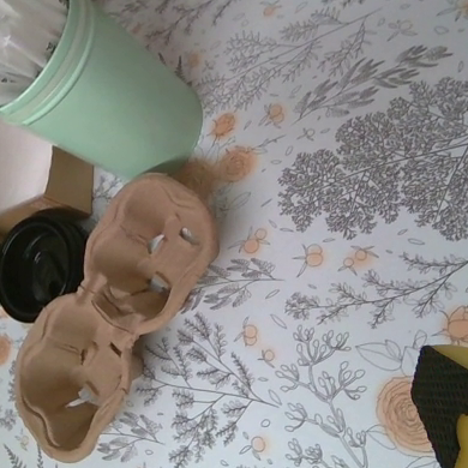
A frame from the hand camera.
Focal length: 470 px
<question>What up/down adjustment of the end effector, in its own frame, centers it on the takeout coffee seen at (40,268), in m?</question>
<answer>The gripper should go 0.167 meters down.</answer>
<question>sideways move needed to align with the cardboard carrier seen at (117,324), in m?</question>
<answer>0.045 meters to the left.</answer>
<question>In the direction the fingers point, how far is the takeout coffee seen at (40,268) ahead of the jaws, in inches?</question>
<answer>11.1 inches or so.</answer>
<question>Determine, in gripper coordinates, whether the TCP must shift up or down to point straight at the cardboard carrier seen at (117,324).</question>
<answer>It's down.</answer>
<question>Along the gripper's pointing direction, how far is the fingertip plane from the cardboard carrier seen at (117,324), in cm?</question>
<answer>Still 19.1 centimeters.</answer>
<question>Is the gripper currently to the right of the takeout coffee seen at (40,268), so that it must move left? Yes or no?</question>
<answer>yes</answer>
